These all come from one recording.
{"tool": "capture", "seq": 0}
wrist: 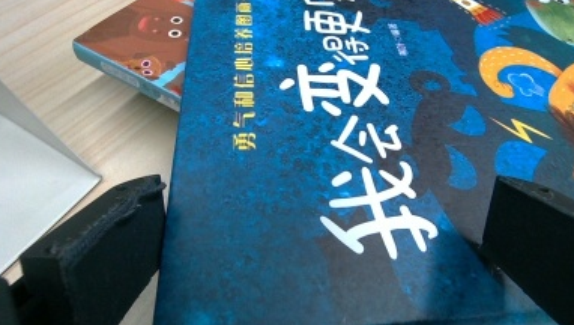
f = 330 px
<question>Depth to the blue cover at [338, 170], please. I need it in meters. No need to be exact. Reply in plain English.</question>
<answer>It's 0.09 metres away.</answer>
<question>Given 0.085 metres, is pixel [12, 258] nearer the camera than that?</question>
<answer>No</answer>
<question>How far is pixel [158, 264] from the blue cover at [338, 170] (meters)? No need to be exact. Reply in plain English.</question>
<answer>~0.05 metres</answer>
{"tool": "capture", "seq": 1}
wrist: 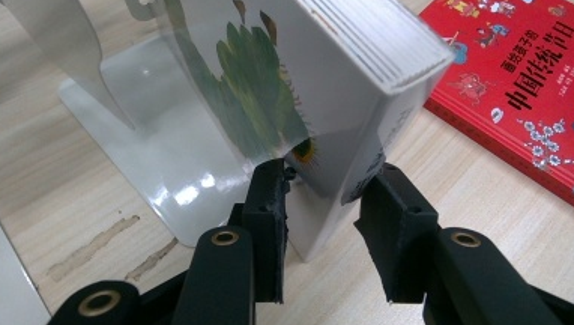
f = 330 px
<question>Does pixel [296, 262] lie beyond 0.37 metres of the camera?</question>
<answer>No</answer>
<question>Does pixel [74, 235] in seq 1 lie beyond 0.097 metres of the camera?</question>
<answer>Yes</answer>
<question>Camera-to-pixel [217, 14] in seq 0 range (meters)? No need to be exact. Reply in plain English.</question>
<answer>0.14 metres.</answer>
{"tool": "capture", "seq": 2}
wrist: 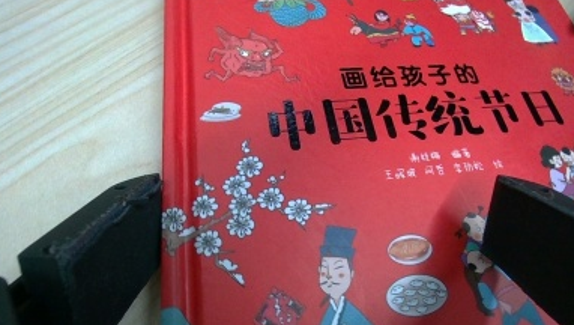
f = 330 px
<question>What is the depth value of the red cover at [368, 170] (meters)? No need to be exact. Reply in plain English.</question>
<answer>Close to 0.09 metres.</answer>
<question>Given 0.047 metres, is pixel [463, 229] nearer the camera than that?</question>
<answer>No</answer>
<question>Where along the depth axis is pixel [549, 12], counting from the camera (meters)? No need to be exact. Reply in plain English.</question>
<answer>About 0.14 metres from the camera.</answer>
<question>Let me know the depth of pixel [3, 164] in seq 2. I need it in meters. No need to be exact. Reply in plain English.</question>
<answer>About 0.10 metres from the camera.</answer>
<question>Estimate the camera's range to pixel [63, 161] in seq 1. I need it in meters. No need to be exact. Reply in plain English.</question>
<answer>I'd say 0.18 metres.</answer>
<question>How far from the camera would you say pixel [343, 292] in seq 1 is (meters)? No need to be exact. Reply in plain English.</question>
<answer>The depth is 0.16 metres.</answer>
